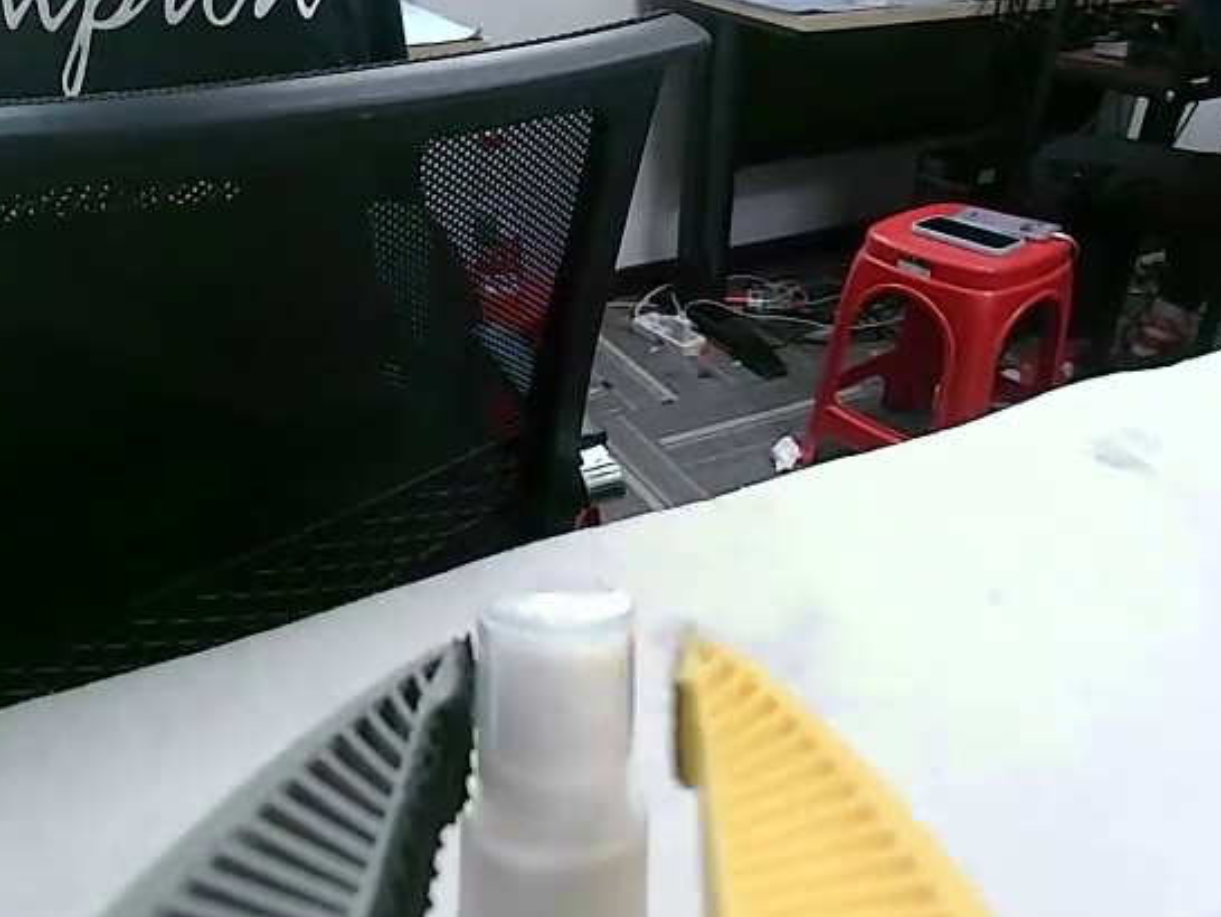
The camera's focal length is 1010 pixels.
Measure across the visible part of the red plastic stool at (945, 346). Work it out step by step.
Real size ≈ 37.2 cm
Opposite edges: (835, 321), (1066, 375)
Size in pixels = √((1066 - 835)² + (375 - 321)²) = 237 px
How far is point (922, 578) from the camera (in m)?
0.382
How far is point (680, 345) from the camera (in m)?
2.078
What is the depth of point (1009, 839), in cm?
28.8
